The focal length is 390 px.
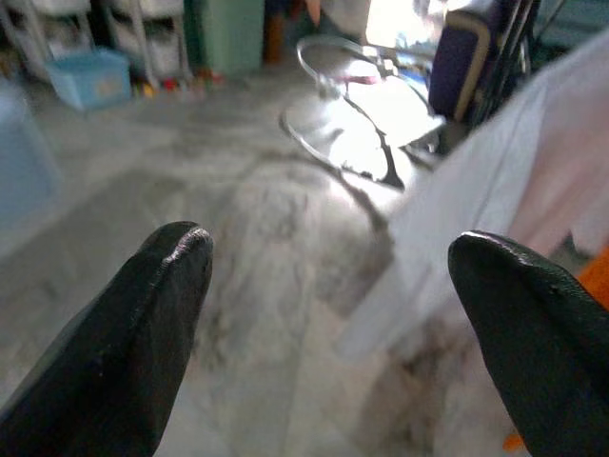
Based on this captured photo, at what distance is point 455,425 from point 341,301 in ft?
1.252

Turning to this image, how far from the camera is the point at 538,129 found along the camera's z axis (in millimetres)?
409

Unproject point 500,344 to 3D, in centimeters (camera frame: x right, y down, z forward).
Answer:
(4.0, 2.5, 8.1)

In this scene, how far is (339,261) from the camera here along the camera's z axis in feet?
3.752

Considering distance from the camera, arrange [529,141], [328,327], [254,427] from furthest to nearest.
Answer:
[328,327] → [254,427] → [529,141]

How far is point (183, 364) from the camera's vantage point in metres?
0.084

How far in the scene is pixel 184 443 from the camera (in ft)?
2.437

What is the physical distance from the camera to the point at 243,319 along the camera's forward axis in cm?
95.5

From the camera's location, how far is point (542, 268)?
75 mm

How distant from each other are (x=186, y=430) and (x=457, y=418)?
57.3 cm

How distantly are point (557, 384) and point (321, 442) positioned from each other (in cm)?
82.5

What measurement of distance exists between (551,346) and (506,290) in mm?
16

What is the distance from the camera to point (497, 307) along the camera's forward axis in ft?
0.269

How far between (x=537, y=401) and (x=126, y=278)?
0.254 feet

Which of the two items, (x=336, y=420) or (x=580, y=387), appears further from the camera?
(x=336, y=420)

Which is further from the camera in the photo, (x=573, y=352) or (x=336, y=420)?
(x=336, y=420)

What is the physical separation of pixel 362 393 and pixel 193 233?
2.824 ft

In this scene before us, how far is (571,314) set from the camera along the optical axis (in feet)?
0.210

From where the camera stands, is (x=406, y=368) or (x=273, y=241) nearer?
(x=406, y=368)

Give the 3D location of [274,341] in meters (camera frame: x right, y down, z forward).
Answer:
(-0.079, 0.274, 0.920)

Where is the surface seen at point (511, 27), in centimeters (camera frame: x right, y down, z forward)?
(54.1, -52.8, 102.6)

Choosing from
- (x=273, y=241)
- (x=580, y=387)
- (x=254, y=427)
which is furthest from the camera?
(x=273, y=241)

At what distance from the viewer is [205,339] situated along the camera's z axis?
901 millimetres
